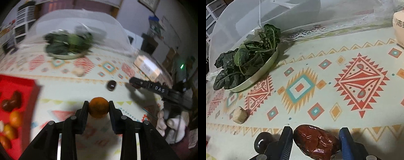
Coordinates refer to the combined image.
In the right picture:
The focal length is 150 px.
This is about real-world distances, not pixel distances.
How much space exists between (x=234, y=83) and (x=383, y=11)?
330 mm

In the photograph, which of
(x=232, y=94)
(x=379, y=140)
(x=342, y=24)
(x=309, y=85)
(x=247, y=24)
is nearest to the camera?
(x=379, y=140)

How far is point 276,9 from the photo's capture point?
1.064 ft

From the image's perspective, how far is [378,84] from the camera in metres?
0.158

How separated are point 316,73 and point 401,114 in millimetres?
139

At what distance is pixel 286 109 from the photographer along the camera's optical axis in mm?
201

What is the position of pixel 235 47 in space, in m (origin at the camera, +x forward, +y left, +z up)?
(0.493, 0.264, 0.128)

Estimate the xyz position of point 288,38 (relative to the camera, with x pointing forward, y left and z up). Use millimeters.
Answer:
(339, 41, 101)

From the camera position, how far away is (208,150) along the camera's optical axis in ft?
0.714

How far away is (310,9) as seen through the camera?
29.8cm

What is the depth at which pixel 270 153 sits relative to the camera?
0.082 m

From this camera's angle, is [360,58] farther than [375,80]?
Yes

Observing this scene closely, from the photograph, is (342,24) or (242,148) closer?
(242,148)

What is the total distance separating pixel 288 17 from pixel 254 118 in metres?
0.220

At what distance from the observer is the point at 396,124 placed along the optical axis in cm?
11.5

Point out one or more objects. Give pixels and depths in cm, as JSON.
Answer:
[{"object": "wrinkled dark-red dried date", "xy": [316, 146], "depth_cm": 10.1}]

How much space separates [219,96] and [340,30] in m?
0.352

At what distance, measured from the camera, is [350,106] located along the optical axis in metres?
0.156
